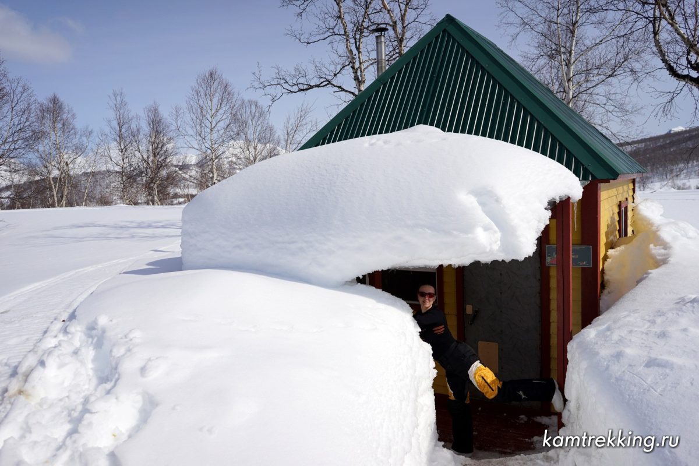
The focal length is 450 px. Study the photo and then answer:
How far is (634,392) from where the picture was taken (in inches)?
107

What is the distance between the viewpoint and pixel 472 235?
321 centimetres

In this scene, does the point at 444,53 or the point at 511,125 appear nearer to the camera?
the point at 511,125

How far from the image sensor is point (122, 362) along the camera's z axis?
2.24m

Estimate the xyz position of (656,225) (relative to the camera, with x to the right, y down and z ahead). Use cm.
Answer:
(523, -12, 759)

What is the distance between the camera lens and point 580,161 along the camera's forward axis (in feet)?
15.9

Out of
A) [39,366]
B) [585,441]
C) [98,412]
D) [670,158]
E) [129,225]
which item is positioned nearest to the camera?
[98,412]

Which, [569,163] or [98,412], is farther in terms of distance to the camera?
[569,163]

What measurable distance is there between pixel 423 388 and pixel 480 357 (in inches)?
119

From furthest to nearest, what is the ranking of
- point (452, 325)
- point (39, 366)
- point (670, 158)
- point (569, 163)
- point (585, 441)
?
1. point (670, 158)
2. point (452, 325)
3. point (569, 163)
4. point (585, 441)
5. point (39, 366)

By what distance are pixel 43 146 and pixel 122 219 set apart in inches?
526

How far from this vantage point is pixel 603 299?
5.58 meters

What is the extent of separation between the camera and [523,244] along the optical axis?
3340 millimetres

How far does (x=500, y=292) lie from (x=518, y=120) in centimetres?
219

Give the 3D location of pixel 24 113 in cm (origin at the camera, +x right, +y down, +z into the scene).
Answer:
(-1493, -549, 2047)

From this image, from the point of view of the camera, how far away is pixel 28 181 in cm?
3062

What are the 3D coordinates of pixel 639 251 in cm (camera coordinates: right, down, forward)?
(405, 26, 623)

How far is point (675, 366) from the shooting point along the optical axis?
9.23ft

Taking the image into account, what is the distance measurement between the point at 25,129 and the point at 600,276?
75.3ft

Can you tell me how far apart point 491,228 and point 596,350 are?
1.25 m

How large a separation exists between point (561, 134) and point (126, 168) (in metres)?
32.2

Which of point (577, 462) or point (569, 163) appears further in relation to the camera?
point (569, 163)

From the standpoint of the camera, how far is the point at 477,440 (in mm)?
4926
